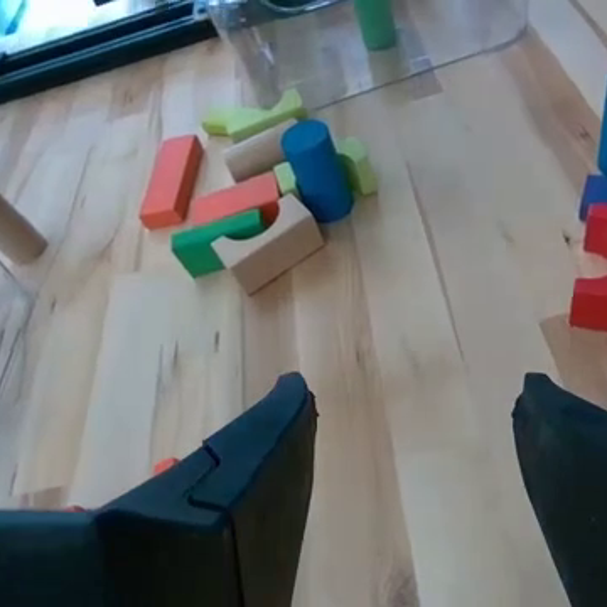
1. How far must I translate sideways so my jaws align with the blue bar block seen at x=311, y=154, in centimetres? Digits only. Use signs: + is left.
4.2
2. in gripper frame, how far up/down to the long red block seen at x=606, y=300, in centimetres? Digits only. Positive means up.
-2.9
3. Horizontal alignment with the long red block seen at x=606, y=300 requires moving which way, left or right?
right
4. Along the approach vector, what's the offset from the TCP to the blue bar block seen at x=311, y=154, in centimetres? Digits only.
23.9
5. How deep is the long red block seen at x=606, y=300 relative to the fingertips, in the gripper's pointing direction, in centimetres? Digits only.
14.6
